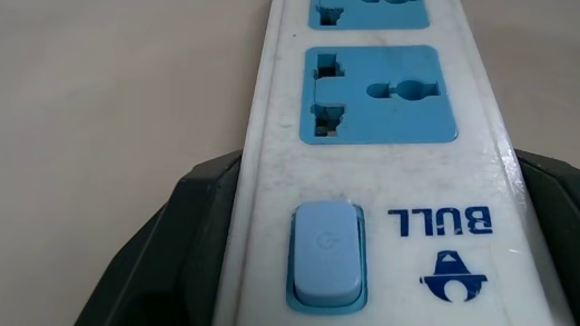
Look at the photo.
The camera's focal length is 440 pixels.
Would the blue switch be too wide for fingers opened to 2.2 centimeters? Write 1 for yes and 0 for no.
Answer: 0
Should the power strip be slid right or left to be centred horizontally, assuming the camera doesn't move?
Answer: left
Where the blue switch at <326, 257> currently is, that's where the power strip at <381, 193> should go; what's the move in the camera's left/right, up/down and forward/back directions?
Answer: 1.0 centimeters left, 0.9 centimeters down, 1.1 centimeters back
